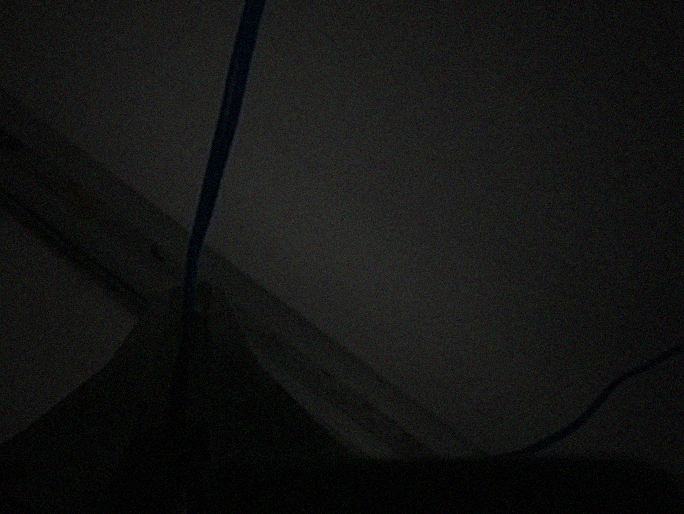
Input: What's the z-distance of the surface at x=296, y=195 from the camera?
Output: Relative to the camera, the surface at x=296, y=195 sits at a depth of 27.0cm.
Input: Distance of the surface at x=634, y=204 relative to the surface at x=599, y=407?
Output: Taking depth into account, the surface at x=599, y=407 and the surface at x=634, y=204 are 5.9cm apart.
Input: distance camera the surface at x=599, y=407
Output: Along the camera's viewing axis, the surface at x=599, y=407 is 26.3cm out.
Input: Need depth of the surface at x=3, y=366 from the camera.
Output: The surface at x=3, y=366 sits 29.2cm from the camera.
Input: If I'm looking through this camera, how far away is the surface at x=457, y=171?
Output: The distance between the lens and the surface at x=457, y=171 is 26.1cm.
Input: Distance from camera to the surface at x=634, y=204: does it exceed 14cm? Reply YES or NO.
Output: YES
